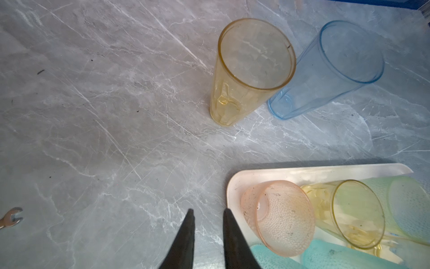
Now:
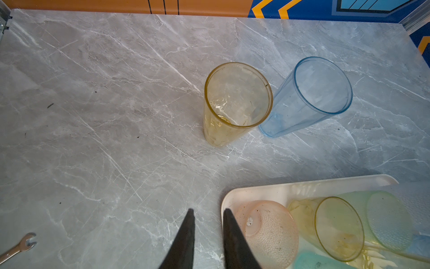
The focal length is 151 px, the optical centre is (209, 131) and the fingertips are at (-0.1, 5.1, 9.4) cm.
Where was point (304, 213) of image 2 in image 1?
[318, 197]
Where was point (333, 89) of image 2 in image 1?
[361, 57]
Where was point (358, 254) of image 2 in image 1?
[378, 241]
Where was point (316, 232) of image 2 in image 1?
[333, 216]
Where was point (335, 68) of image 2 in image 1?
[364, 35]
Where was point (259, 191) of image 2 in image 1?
[267, 174]
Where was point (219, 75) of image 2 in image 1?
[233, 33]
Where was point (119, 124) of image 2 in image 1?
[117, 97]
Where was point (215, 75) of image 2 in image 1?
[229, 33]
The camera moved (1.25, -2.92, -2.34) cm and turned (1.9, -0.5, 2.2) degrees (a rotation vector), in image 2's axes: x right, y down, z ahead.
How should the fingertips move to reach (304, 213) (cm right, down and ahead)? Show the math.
Same point in image 1: (318, 197)
Lens distortion: small
Corrected for the turn = (318, 197) rotated by (-1.9, 0.5, -2.2) degrees = (324, 199)
Parallax in x = 324 - 304 = 20 px
Pixels from centre = 324 - 209 = 115 px
Depth = (focal length × move right - pixels from centre × move ahead) / parallax = (151 × 1.25 - 115 × (-2.34)) / 20 = (188.75 - (-269.1)) / 20 = 457.85 / 20 = 22.9 cm
Right of the camera ≈ 14.4 cm
Down from the camera ≈ 11.5 cm
Offset = (right, down, depth) - fingertips = (14.4, 11.5, 22.9) - (-0.1, 5.1, 9.4) = (14.5, 6.4, 13.5) cm
Is that point where the fingertips would close? no
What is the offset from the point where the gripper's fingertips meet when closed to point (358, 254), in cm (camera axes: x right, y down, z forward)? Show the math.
Same point in image 1: (378, 241)
Lens distortion: small
Corrected for the turn = (378, 241) rotated by (-1.9, 0.5, -2.2) degrees = (390, 243)
Parallax in x = 390 - 358 = 32 px
Pixels from centre = 390 - 209 = 181 px
Depth = (focal length × move right - pixels from centre × move ahead) / parallax = (151 × 1.25 - 181 × (-2.34)) / 32 = (188.75 - (-423.54)) / 32 = 612.29 / 32 = 19.1 cm
Right of the camera ≈ 18.8 cm
Down from the camera ≈ 14.4 cm
Offset = (right, down, depth) - fingertips = (18.8, 14.4, 19.1) - (-0.1, 5.1, 9.4) = (18.9, 9.3, 9.7) cm
Is that point where the fingertips would close? no
